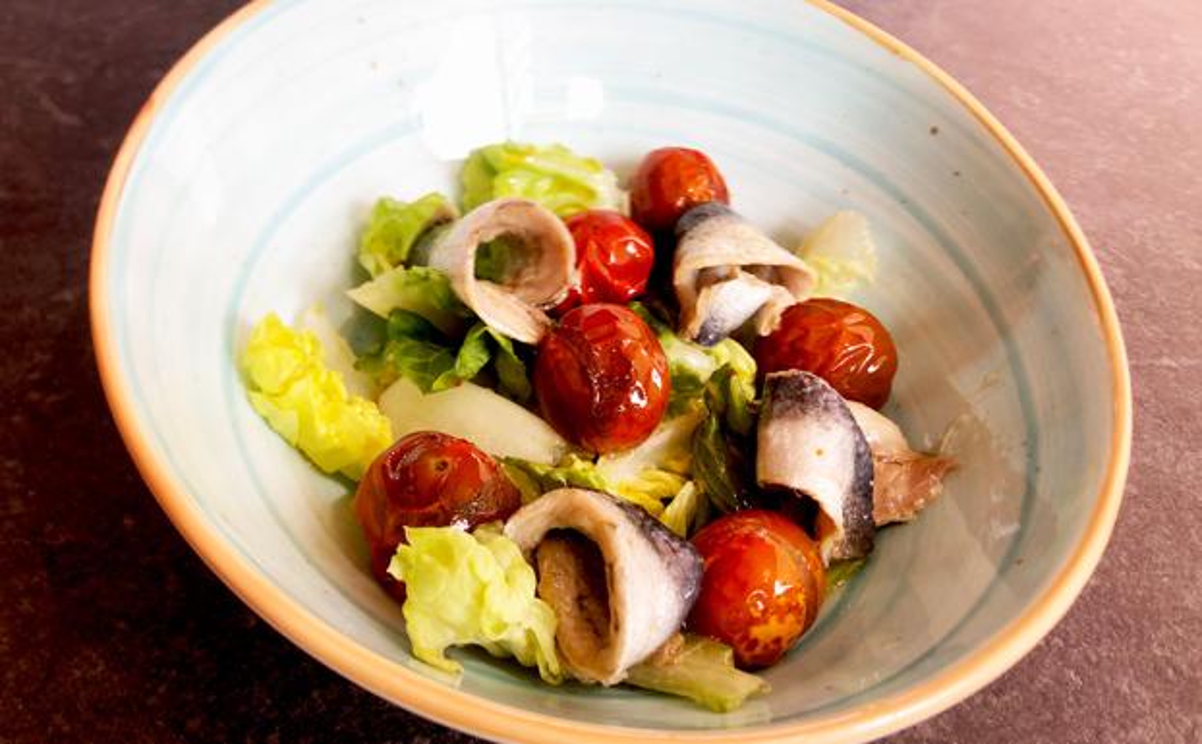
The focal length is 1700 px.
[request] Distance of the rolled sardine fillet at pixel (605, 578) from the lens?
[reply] 311 mm.
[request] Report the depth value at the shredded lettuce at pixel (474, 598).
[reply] 294 mm.
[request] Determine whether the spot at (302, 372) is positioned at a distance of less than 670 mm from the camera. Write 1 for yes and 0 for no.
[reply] 1
